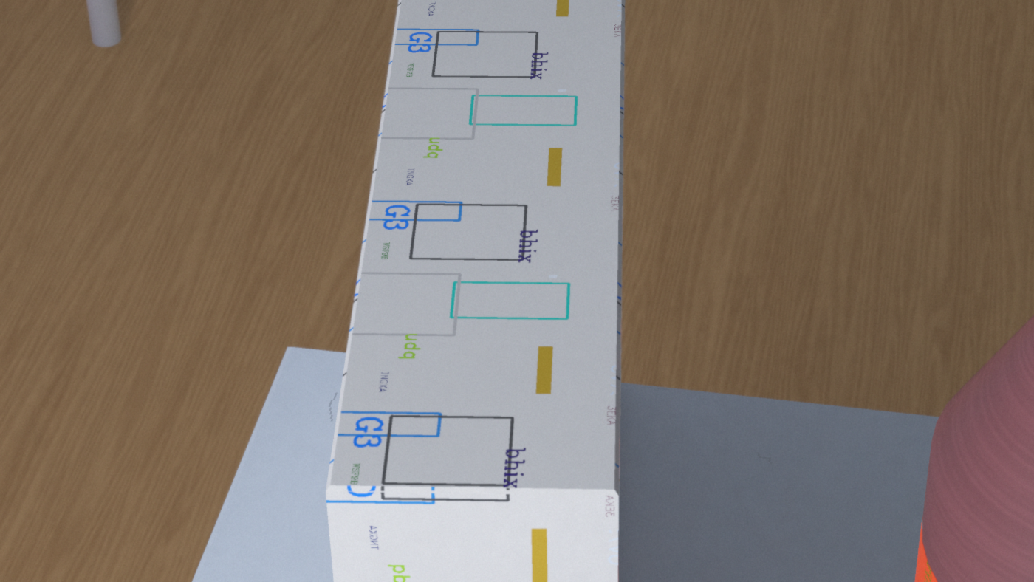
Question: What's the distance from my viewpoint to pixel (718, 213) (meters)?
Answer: 2.17

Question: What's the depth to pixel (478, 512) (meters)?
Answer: 0.45

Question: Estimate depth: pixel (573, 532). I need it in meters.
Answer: 0.45

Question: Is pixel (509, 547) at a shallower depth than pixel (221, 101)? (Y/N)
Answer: Y.

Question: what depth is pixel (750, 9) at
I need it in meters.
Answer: 2.43

